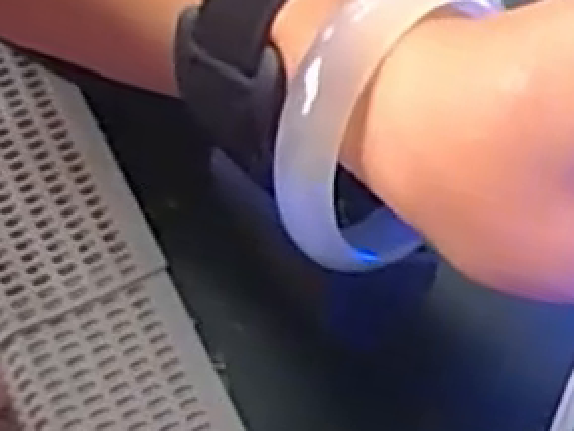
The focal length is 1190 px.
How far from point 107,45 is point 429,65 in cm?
14.6

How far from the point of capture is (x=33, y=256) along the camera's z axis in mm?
380

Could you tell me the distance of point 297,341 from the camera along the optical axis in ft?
1.167

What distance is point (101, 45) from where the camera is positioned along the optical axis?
1.182ft

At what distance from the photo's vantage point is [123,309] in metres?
0.367

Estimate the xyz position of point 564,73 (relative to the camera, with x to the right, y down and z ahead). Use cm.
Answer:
(4.8, -2.5, 20.3)

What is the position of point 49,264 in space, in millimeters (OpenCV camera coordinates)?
(-70, 16, 378)

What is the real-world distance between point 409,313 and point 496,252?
5.19 inches

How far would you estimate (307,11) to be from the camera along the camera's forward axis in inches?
10.50

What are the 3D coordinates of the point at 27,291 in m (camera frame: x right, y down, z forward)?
(-0.075, 0.023, 0.373)

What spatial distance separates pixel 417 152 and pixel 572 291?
4.1cm

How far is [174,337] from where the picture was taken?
36.1cm

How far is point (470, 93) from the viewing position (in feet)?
0.723

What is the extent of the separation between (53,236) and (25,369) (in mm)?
44

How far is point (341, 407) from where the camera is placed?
0.346 m

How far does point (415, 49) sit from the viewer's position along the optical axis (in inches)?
9.48

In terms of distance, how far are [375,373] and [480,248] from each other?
13.0 cm
